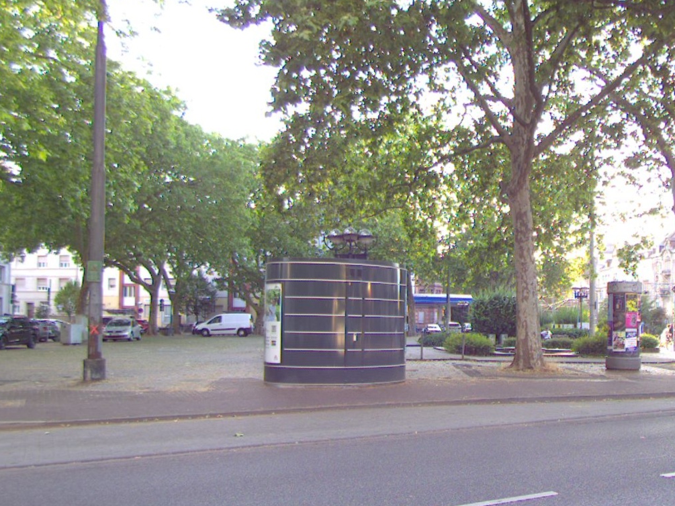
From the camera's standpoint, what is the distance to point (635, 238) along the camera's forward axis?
2954cm

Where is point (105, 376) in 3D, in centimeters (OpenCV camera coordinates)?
(-514, 269, 1553)

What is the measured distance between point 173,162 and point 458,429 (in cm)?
3656

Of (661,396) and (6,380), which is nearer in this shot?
(661,396)

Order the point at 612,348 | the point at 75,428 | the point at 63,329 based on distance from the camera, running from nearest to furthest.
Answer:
the point at 75,428 → the point at 612,348 → the point at 63,329

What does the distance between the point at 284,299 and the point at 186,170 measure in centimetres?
3782

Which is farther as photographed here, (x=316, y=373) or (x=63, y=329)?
(x=63, y=329)

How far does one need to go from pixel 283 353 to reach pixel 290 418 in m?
3.80

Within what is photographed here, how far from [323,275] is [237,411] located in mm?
3926

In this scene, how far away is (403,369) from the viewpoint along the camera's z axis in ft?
58.3

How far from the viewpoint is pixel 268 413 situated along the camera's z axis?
37.9ft

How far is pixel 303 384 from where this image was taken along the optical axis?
14.2 meters

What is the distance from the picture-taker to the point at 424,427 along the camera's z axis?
32.7 ft

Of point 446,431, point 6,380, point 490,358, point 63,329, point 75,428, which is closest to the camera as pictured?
point 446,431

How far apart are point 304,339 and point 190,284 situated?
70650 millimetres

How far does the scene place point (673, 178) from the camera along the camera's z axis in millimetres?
24576

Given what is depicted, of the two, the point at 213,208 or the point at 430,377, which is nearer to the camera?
the point at 430,377

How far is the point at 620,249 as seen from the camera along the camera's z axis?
30.2m

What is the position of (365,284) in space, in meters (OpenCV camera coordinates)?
(0.64, 0.68, 14.95)

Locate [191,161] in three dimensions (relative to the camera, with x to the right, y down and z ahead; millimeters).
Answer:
(-8547, -5178, 42157)

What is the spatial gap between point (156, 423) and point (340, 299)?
5.25 metres

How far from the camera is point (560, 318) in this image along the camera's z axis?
44.3m

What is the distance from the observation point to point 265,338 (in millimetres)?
15022
